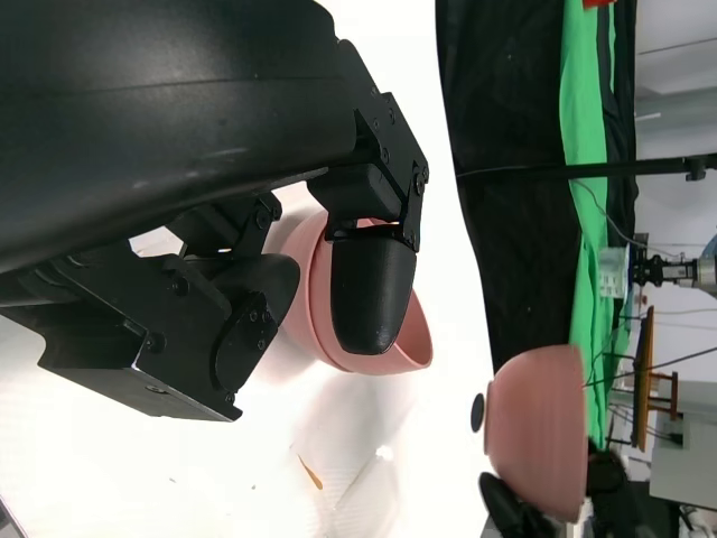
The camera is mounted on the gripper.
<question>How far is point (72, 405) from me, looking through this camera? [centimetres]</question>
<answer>20.5 cm</answer>
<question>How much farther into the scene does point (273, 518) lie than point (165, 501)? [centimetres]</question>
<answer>7.1 cm</answer>
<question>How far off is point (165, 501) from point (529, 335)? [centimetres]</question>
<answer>83.3 cm</answer>
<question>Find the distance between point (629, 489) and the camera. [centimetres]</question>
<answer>25.5 cm</answer>
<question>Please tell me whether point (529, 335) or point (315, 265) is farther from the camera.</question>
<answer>point (529, 335)</answer>
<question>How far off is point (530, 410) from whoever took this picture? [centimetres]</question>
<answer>27.6 cm</answer>
